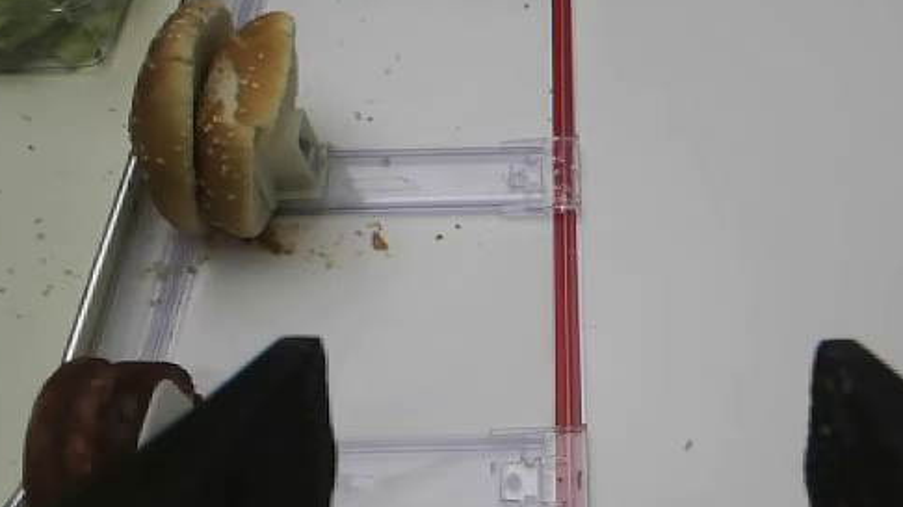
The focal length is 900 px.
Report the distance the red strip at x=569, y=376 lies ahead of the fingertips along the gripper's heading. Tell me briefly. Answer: Approx. 19.9 cm.
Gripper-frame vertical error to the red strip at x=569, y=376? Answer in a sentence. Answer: Go 13.5 cm down.
